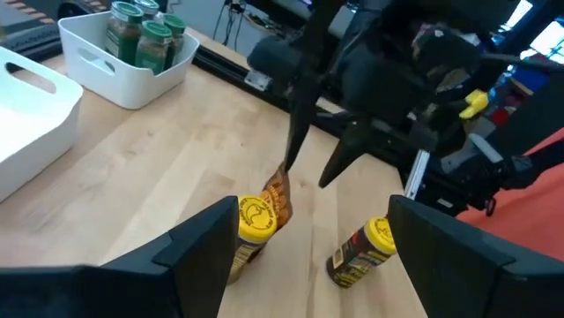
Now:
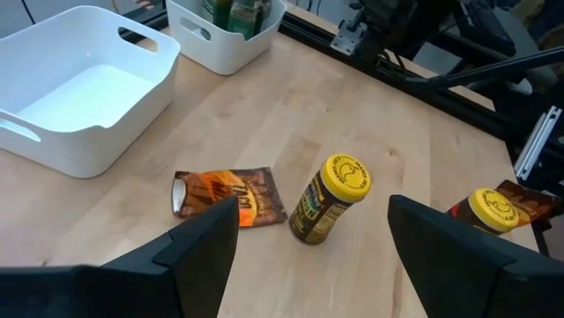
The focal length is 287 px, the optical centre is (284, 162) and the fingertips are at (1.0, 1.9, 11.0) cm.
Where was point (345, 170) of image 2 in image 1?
[251, 211]
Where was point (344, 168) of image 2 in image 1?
[250, 209]
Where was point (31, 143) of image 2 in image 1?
out of view
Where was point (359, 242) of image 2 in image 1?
[273, 276]
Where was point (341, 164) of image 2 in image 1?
[248, 206]
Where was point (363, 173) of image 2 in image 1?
[269, 213]
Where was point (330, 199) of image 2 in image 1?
[238, 240]
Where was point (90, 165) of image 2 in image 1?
out of view
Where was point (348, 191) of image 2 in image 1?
[254, 232]
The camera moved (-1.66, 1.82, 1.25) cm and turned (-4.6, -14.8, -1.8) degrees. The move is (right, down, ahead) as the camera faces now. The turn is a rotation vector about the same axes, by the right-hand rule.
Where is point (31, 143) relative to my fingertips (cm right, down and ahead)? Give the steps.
Same point in image 1: out of view, so can't triangulate
Estimated depth ≈ 24.5 cm
Right of the camera ≈ -21.9 cm
Down from the camera ≈ -1.6 cm
Offset = (right, down, depth) - fingertips = (-21.9, -1.6, 24.5) - (1.0, 1.9, 11.0) = (-22.9, -3.5, 13.5) cm
Would the fingertips close on that exact spot? no
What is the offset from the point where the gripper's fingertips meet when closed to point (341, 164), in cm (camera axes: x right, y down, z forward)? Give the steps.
Same point in image 1: (248, 206)
Lens distortion: small
Corrected for the turn = (248, 206) rotated by (4.6, 14.8, 1.8) degrees = (322, 183)
Parallax in x = 322 - 341 = -19 px
Pixels from centre = 322 - 284 = 38 px
Depth = (focal length × move right - pixels from centre × move ahead) / parallax = (287 × (-1.66) - 38 × 1.25) / (-19) = (-476.42 - 47.5) / (-19) = -523.92 / (-19) = 27.6 cm
Right of the camera = (x - centre x) × depth / focal length = (341 - 284) × 27.6 / 287 = 5.5 cm
Down from the camera = (y - centre y) × depth / focal length = (164 - 162) × 27.6 / 287 = 0.2 cm
Offset = (right, down, depth) - fingertips = (5.5, 0.2, 27.6) - (1.0, 1.9, 11.0) = (4.5, -1.7, 16.6) cm
Would the fingertips close on that exact spot? no
